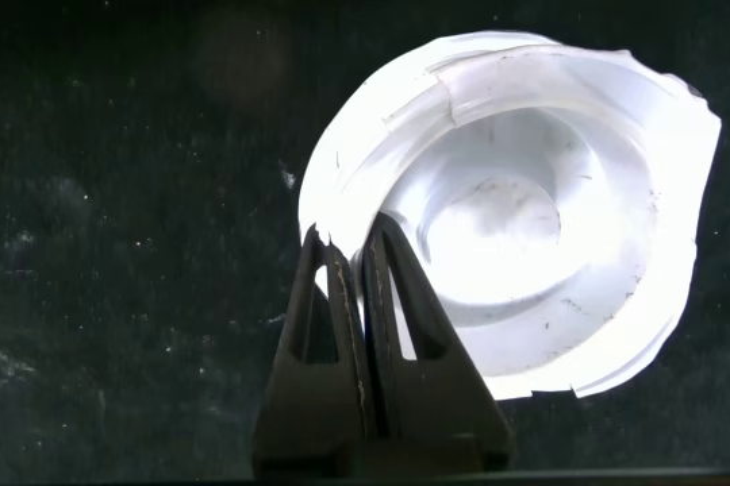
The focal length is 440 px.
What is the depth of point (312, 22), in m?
0.108
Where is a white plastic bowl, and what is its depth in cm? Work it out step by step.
Position in the image: (527, 146)
Opposite edges: (384, 66), (679, 315)
Span in the image = √((679 − 384)² + (315 − 66)²) = 386 px
True span ≈ 10.6 cm
Depth = focal length × true span / span in the image = 440 × 10.6 / 386 = 12.1 cm
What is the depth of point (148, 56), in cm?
10.9
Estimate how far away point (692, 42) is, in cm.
10.8
